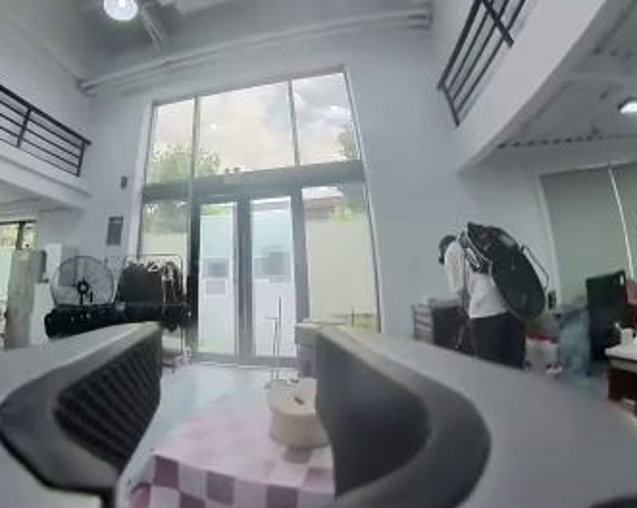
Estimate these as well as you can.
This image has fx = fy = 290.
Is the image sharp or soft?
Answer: Soft and slightly hazy
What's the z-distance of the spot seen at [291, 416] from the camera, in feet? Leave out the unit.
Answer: 2.3
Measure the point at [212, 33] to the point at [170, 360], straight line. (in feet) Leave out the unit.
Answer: 17.5
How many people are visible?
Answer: One person
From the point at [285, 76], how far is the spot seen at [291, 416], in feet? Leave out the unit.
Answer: 15.7
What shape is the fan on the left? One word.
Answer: Round
